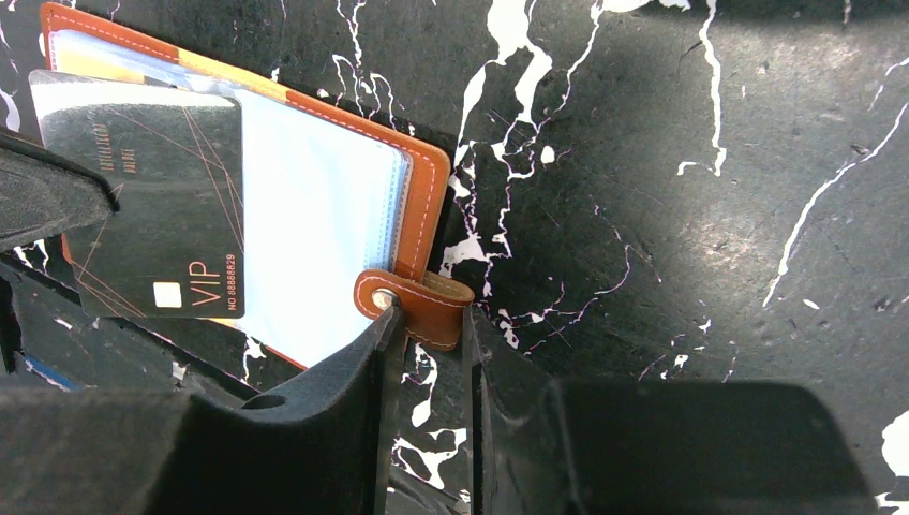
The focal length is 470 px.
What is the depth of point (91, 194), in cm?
14.4
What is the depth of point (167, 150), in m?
0.15
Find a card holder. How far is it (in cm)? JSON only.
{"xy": [433, 295], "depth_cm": 14.2}
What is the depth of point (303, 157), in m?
0.14
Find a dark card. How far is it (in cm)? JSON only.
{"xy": [152, 134], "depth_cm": 14.7}
